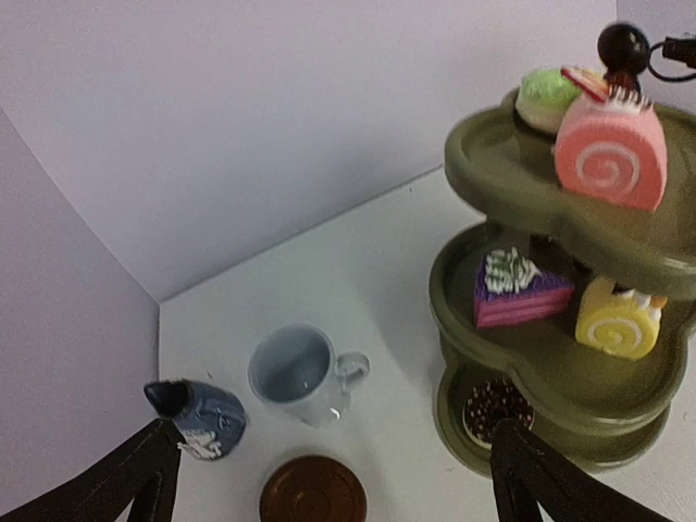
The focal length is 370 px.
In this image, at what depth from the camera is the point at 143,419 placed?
1.357 feet

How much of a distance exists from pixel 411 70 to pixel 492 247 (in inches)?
14.38

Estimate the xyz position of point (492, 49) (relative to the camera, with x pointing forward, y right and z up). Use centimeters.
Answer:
(54.0, 27.0, 35.8)

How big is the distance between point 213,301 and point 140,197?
0.20 metres

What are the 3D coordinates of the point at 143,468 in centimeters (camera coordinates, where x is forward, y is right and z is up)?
(7.1, -4.7, -5.2)

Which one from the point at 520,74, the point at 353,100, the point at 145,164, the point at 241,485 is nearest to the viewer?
the point at 241,485

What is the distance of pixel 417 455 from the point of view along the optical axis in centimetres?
32.1

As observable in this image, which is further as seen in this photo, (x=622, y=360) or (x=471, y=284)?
(x=471, y=284)

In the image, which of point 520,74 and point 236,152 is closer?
point 236,152

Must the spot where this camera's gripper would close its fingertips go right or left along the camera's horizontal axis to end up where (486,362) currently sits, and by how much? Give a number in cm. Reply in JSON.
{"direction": "right", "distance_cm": 9.8}

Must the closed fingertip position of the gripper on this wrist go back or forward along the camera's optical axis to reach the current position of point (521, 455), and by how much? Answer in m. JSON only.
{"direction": "back", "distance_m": 0.017}

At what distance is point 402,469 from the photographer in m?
0.32

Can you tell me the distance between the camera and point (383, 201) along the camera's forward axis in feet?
2.01

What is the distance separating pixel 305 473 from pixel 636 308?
327 millimetres

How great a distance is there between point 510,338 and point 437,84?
0.47m

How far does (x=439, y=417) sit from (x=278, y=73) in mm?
470

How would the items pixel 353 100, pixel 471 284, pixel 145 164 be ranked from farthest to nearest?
1. pixel 353 100
2. pixel 145 164
3. pixel 471 284

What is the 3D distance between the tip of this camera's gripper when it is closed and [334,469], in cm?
28.2

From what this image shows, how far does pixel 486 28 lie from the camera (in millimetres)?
513

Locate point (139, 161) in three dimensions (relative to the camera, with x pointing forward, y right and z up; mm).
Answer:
(476, -287, 136)

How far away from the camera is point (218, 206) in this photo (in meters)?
0.56

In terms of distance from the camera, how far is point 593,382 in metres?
0.19

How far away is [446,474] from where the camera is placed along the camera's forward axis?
0.30m

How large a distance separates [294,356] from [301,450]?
10.6 cm

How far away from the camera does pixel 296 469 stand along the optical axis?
0.34 m

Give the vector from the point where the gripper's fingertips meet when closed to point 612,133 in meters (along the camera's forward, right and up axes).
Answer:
(0.034, 0.122, 0.107)

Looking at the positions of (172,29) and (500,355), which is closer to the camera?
(500,355)
